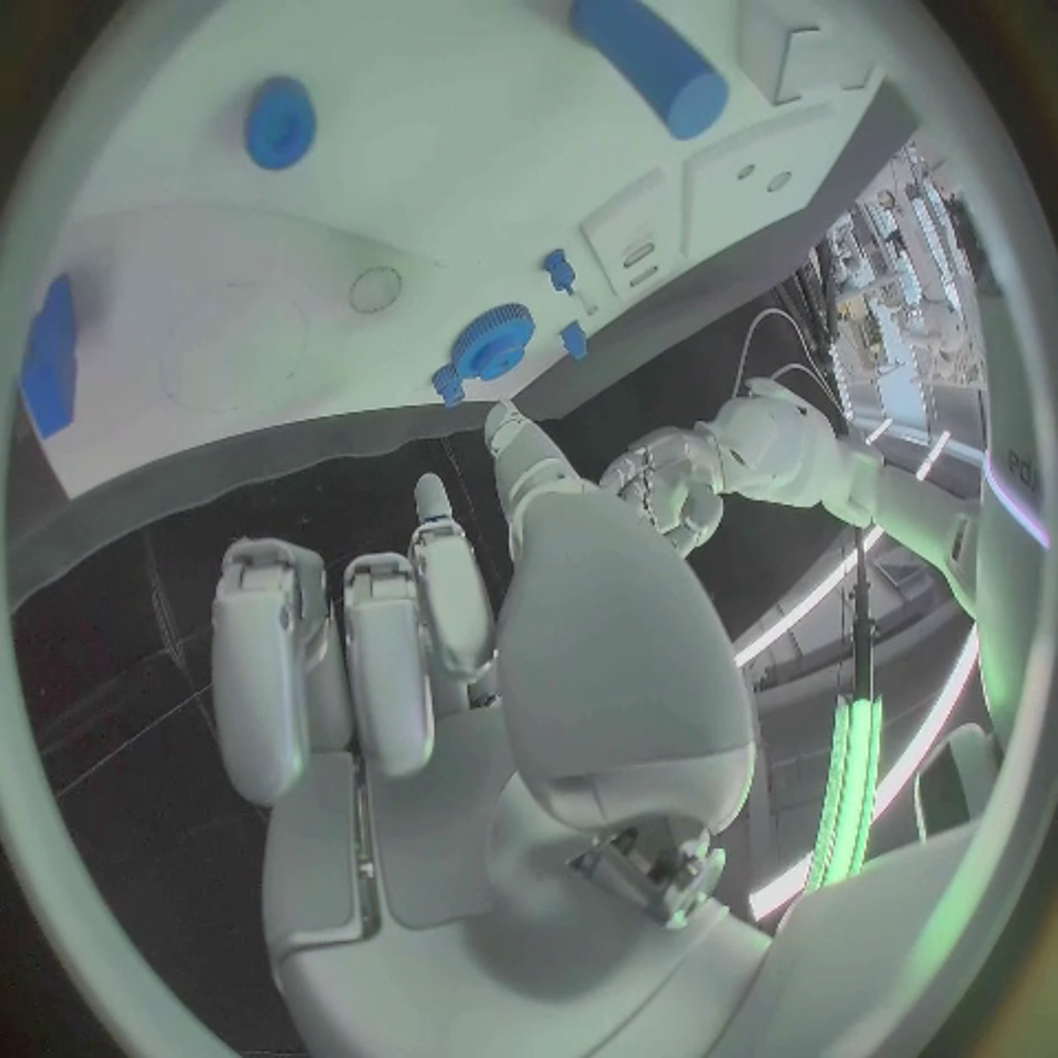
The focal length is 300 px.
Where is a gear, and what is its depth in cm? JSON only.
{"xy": [492, 347], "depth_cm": 17.8}
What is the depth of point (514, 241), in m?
0.116
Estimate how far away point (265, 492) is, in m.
0.530
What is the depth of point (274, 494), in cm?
54.6
